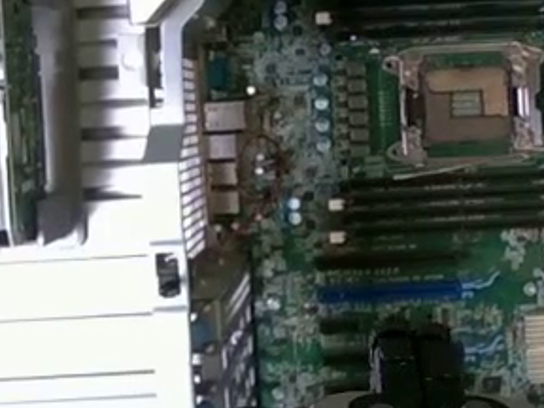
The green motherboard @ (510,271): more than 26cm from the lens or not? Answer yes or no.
yes

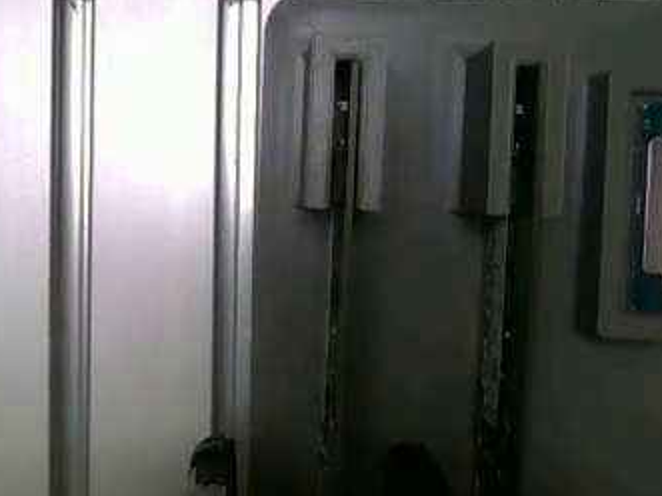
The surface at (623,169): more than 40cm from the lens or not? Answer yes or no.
no

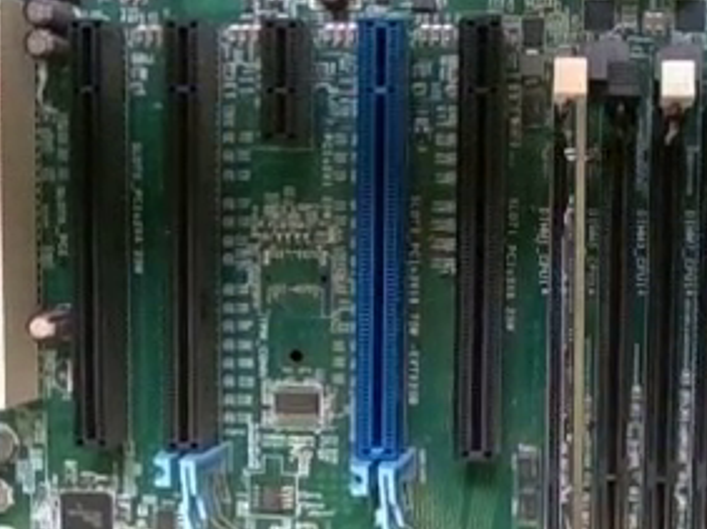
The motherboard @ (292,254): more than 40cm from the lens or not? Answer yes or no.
no

